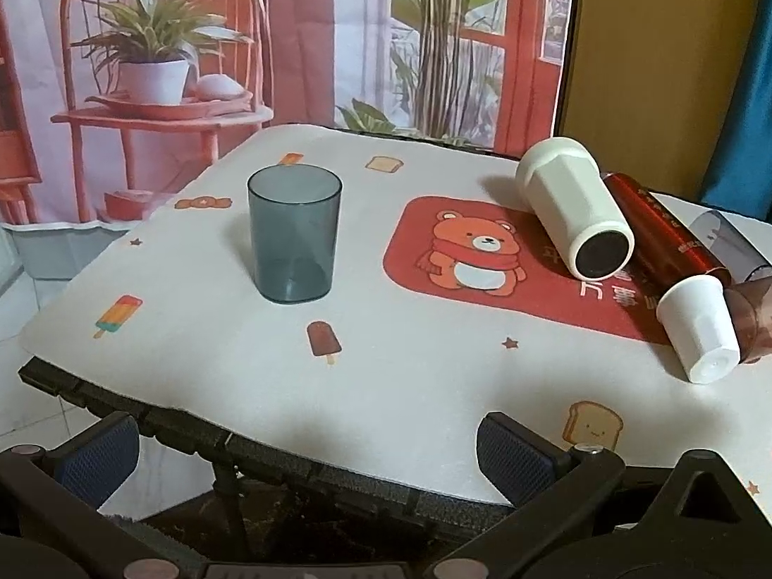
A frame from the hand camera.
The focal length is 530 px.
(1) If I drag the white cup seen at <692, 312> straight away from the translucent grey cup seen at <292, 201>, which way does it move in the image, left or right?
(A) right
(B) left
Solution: (A)
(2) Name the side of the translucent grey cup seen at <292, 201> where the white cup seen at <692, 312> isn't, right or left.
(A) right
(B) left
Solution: (B)
